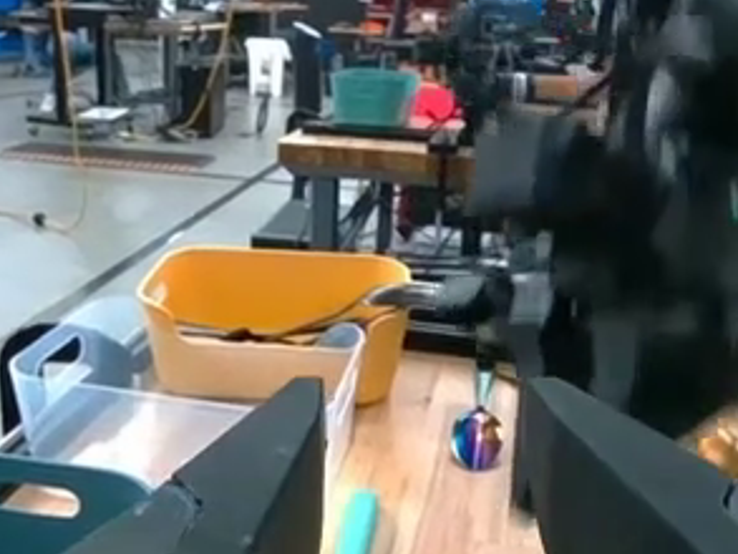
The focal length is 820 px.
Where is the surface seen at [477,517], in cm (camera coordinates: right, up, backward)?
(6.5, -14.6, -49.6)

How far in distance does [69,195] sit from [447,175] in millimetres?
3339

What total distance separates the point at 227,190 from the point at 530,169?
457.5cm

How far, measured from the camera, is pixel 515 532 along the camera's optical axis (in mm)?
484

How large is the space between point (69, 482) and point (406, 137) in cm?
153.2

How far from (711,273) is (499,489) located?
297 millimetres

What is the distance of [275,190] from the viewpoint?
4790 mm

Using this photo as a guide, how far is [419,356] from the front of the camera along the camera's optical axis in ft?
2.341

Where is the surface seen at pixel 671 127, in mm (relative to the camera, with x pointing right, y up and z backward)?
(107, 53, -289)

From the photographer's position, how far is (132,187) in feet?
15.531

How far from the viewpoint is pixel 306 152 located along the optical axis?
68.51 inches

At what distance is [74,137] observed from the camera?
18.213 ft

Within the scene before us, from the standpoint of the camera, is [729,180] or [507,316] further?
[507,316]

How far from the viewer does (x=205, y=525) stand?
0.065 meters

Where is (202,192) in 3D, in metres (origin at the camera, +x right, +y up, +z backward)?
(-0.951, 0.482, -4.655)

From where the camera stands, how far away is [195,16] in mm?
5701

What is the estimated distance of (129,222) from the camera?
4095 millimetres

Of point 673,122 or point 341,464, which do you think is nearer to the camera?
point 673,122

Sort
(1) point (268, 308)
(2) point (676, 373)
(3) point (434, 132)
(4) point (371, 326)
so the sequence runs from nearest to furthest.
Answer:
(2) point (676, 373) < (4) point (371, 326) < (1) point (268, 308) < (3) point (434, 132)

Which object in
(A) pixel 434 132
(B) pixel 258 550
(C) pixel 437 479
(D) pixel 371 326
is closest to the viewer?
(B) pixel 258 550

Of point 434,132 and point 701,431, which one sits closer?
point 701,431

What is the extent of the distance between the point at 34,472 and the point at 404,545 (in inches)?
8.17

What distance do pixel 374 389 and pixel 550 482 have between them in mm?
527
